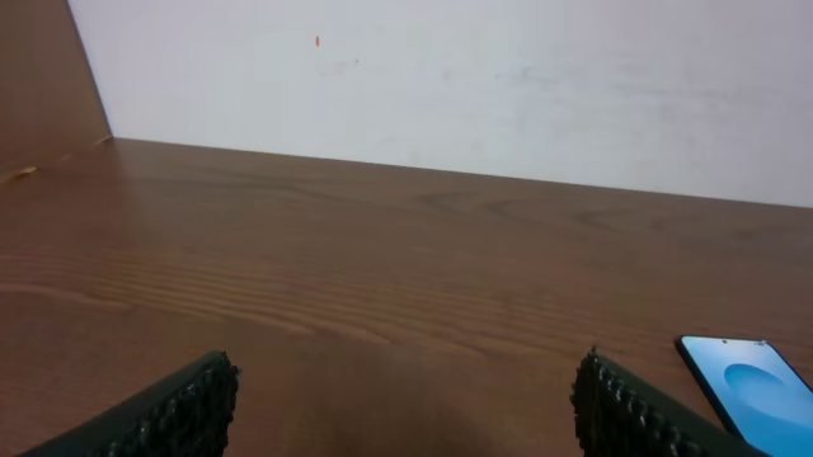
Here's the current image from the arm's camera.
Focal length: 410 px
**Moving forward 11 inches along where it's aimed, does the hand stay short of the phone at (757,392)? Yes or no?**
no

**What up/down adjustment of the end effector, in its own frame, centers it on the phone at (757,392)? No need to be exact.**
6 inches down

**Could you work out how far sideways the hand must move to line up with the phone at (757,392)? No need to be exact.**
10 inches right

